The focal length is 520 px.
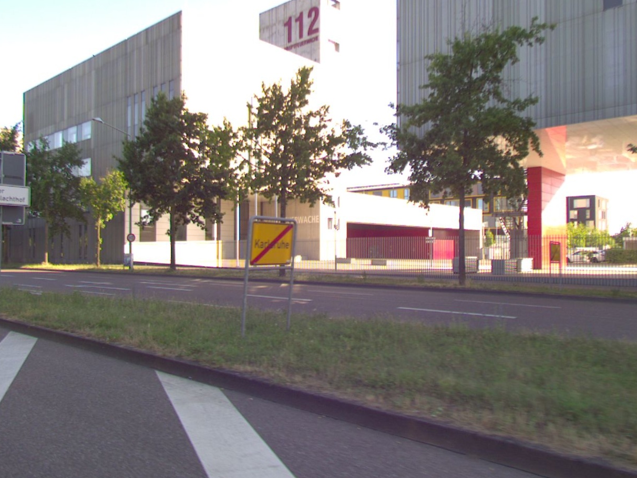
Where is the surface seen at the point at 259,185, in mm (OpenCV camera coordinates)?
(-2934, -2579, 26208)

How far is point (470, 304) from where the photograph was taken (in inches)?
568

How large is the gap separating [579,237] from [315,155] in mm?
12819

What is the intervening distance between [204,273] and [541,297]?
77.0ft

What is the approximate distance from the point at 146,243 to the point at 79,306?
4247 centimetres

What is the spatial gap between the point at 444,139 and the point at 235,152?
454 inches

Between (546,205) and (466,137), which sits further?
(546,205)

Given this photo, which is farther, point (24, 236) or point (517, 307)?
point (24, 236)

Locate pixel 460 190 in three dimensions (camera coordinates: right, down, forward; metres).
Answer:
(5.82, -1.95, 21.45)

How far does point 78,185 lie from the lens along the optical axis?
46726 mm

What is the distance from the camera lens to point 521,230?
38.0 m

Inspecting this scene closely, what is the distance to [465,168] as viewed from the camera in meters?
20.5

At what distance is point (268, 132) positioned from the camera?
26067 mm

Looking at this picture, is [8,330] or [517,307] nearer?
[8,330]

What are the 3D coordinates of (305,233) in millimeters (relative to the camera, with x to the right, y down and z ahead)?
(-1479, -657, 59798)

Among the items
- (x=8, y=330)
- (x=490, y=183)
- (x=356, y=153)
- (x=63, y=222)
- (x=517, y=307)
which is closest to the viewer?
(x=8, y=330)

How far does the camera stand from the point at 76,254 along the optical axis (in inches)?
2275

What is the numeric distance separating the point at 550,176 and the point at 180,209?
2607 centimetres

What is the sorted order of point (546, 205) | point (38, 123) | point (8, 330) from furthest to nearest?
point (38, 123)
point (546, 205)
point (8, 330)

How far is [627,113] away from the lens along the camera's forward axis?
22.6 metres

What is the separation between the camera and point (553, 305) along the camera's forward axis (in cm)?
1430

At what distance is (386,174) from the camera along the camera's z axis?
23365mm

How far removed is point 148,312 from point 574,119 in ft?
70.5
